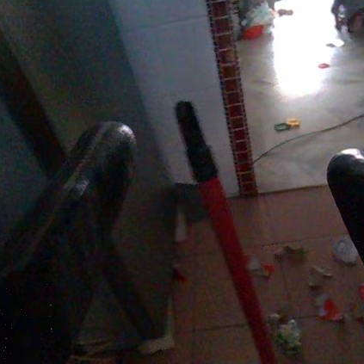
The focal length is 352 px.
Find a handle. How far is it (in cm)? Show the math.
Position in the image: (218, 225)
Edge pixels: (216, 236), (235, 229)
Span in pixels = √((235 - 216)² + (236 - 229)²) = 20 px
Actual span ≈ 2.0 cm
Distance = focal length × actual span / span in pixels = 352 × 2.0 / 20 = 35.2 cm
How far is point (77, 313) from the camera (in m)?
0.071
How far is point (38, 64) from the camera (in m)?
0.570
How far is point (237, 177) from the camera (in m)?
1.411
